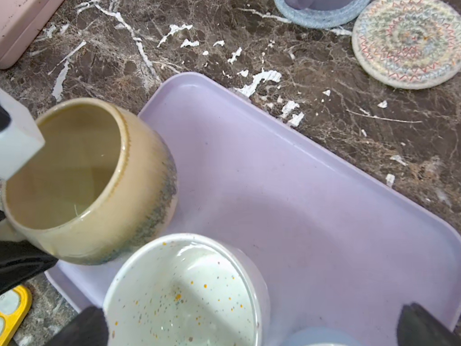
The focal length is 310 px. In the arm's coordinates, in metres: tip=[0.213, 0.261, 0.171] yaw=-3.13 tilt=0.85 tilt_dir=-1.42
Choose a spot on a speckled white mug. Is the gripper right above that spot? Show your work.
Speckled white mug: at (187, 303)
Spot straight below the gripper: (268, 301)
Offset right in the image ≈ -0.072 m
Offset up in the image ≈ -0.006 m
Image right, in the arm's axes = (cos(yaw), sin(yaw)) = (cos(-3.13), sin(-3.13)) = (-1.000, -0.012)
Image up, in the arm's axes = (-sin(yaw), cos(yaw)) = (0.012, -1.000)
Move = offset right · image right + offset up · image up = -0.072 · (-1.000, -0.012) + (-0.006) · (0.012, -1.000) = (0.072, 0.007) m
New position = tip + move = (0.213, 0.261) + (0.072, 0.007) = (0.285, 0.268) m
Distance to move = √(0.072² + 0.007²) = 0.072 m
Lined up (within 0.02 m)? 0.072 ≥ 0.02, so no
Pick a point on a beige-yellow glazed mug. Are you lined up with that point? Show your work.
Beige-yellow glazed mug: at (70, 194)
Spot straight below the gripper: (268, 301)
Offset right in the image ≈ -0.153 m
Offset up in the image ≈ 0.068 m
Image right, in the arm's axes = (cos(yaw), sin(yaw)) = (cos(-3.13), sin(-3.13)) = (-1.000, -0.012)
Image up, in the arm's axes = (-sin(yaw), cos(yaw)) = (0.012, -1.000)
Move = offset right · image right + offset up · image up = -0.153 · (-1.000, -0.012) + 0.068 · (0.012, -1.000) = (0.154, -0.066) m
New position = tip + move = (0.213, 0.261) + (0.154, -0.066) = (0.367, 0.195) m
Distance to move = √(0.154² + (-0.066)²) = 0.168 m
Lined up (within 0.02 m)? 0.168 ≥ 0.02, so no
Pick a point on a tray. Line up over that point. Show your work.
Tray: at (350, 253)
Spot straight below the gripper: (268, 301)
Offset right in the image ≈ 0.059 m
Offset up in the image ≈ 0.028 m
Image right, in the arm's axes = (cos(yaw), sin(yaw)) = (cos(-3.13), sin(-3.13)) = (-1.000, -0.012)
Image up, in the arm's axes = (-sin(yaw), cos(yaw)) = (0.012, -1.000)
Move = offset right · image right + offset up · image up = 0.059 · (-1.000, -0.012) + 0.028 · (0.012, -1.000) = (-0.059, -0.029) m
New position = tip + move = (0.213, 0.261) + (-0.059, -0.029) = (0.154, 0.232) m
Distance to move = √((-0.059)² + (-0.029)²) = 0.066 m
Lined up before the move (within 0.02 m)? 0.066 ≥ 0.02, so no
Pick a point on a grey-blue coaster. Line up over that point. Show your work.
Grey-blue coaster: at (311, 19)
Spot straight below the gripper: (268, 301)
Offset right in the image ≈ 0.046 m
Offset up in the image ≈ 0.248 m
Image right, in the arm's axes = (cos(yaw), sin(yaw)) = (cos(-3.13), sin(-3.13)) = (-1.000, -0.012)
Image up, in the arm's axes = (-sin(yaw), cos(yaw)) = (0.012, -1.000)
Move = offset right · image right + offset up · image up = 0.046 · (-1.000, -0.012) + 0.248 · (0.012, -1.000) = (-0.043, -0.249) m
New position = tip + move = (0.213, 0.261) + (-0.043, -0.249) = (0.170, 0.012) m
Distance to move = √((-0.043)² + (-0.249)²) = 0.253 m
Lined up before the move (within 0.02 m)? 0.253 ≥ 0.02, so no
